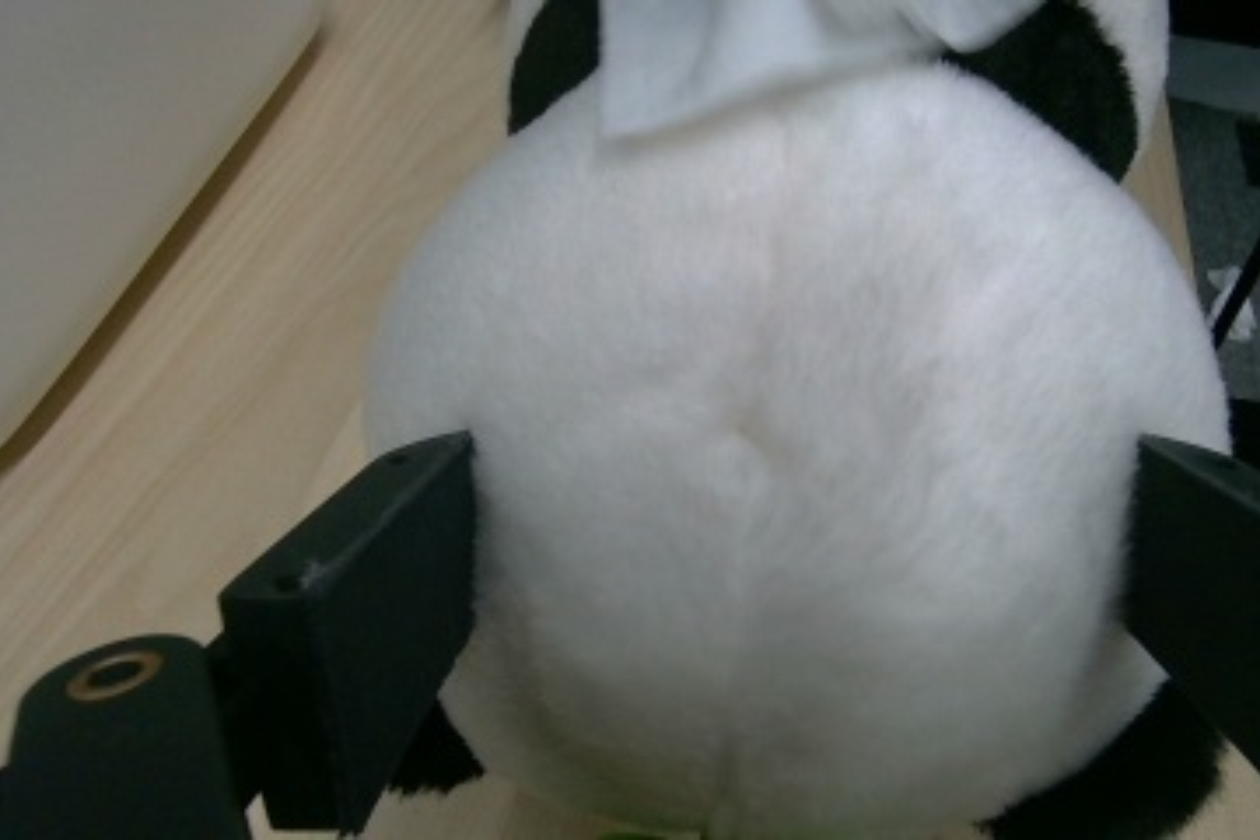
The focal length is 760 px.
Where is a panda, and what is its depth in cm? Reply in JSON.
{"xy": [792, 460], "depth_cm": 7.9}
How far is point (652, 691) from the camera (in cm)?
8.5
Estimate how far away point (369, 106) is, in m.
0.279
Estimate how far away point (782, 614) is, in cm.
8.0
